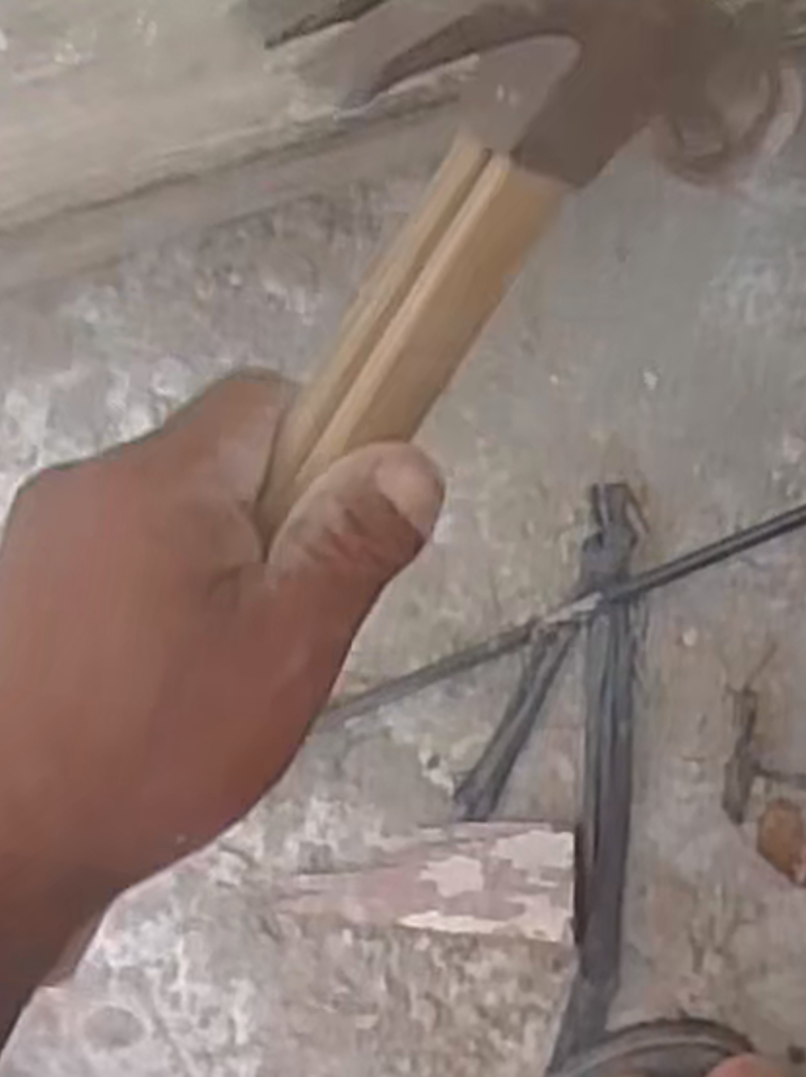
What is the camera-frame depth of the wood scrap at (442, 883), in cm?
47.0
